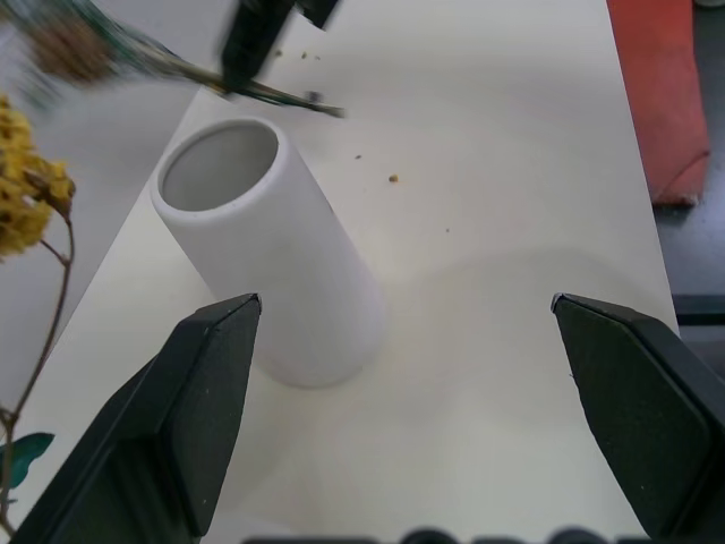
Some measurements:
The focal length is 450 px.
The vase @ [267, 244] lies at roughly 17.2 cm from the camera.
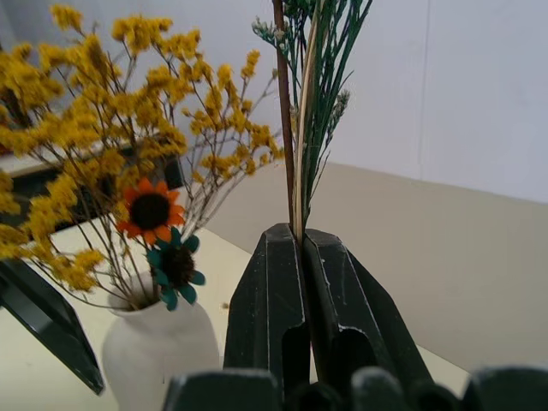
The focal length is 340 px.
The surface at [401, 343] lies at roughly 6.1 cm from the camera.
